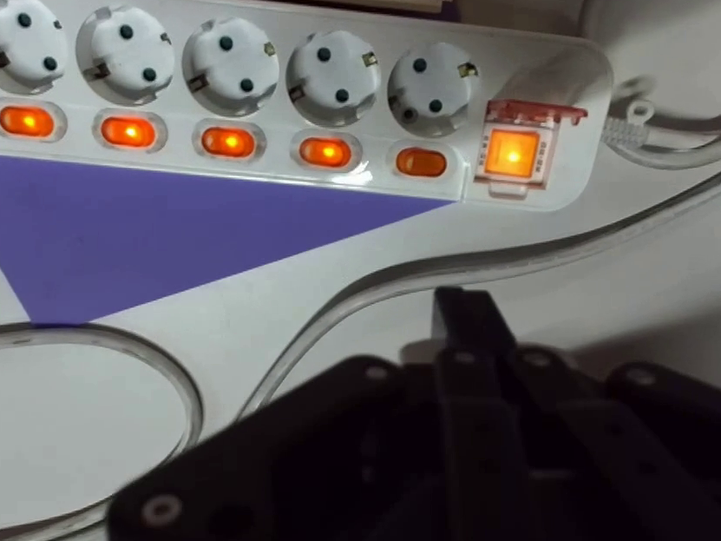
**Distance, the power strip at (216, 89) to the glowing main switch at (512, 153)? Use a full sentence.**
Between the power strip at (216, 89) and the glowing main switch at (512, 153), the distance is 131 mm.

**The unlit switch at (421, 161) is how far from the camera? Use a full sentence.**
The distance from the camera to the unlit switch at (421, 161) is 278 mm.

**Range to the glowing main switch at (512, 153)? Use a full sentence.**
From where the picture was taken, the glowing main switch at (512, 153) is about 273 mm away.

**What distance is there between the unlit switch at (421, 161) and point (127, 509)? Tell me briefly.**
Straight-line distance, the unlit switch at (421, 161) to point (127, 509): 217 mm.

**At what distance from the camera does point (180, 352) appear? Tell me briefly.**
Point (180, 352) sits 354 mm from the camera.

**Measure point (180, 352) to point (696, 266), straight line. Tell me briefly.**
The distance of point (180, 352) from point (696, 266) is about 287 mm.

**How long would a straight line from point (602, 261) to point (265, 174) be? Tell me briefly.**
The estimated distance from point (265, 174) to point (602, 261) is 188 mm.

